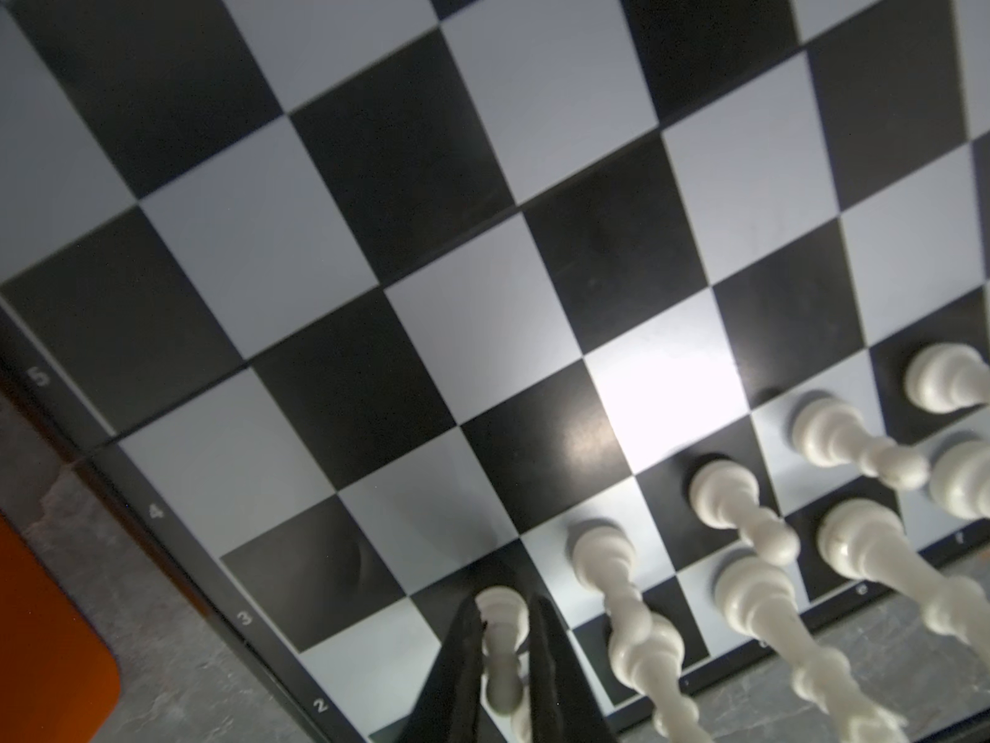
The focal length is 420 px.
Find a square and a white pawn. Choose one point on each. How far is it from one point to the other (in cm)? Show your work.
Square: pixel (367, 193), depth ≈ 8.0 cm
White pawn: pixel (500, 633), depth ≈ 9.6 cm
Gap in the image plane ≈ 9.1 cm
Depth gap = 9.6 - 8.0 = 1.6 cm
Distance = sqrt(gap in the image plane^2 + depth gap^2) = sqrt(9.1^2 + 1.6^2) = 9.2 cm
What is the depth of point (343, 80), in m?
0.075
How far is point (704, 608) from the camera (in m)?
0.114
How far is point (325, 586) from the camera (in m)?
0.100
